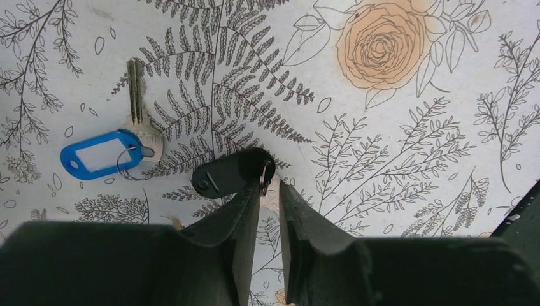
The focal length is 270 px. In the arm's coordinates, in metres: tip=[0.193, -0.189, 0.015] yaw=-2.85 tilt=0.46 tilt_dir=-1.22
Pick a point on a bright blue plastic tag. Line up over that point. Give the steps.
Bright blue plastic tag: pixel (88, 157)
Spot straight below the gripper: (267, 185)
Offset right in the image ≈ -0.099 m
Offset up in the image ≈ 0.015 m
Image right, in the arm's axes = (cos(yaw), sin(yaw)) = (cos(-2.85), sin(-2.85)) = (-0.958, -0.287)
Image up, in the arm's axes = (-sin(yaw), cos(yaw)) = (0.287, -0.958)
Move = offset right * image right + offset up * image up = -0.099 * (-0.958, -0.287) + 0.015 * (0.287, -0.958) = (0.099, 0.014) m
Target = tip + move = (0.193, -0.189) + (0.099, 0.014) = (0.292, -0.175) m
Length of the move = sqrt(0.099^2 + 0.014^2) = 0.100 m
Lined up before moving (within 0.02 m)? 0.100 >= 0.02, so no
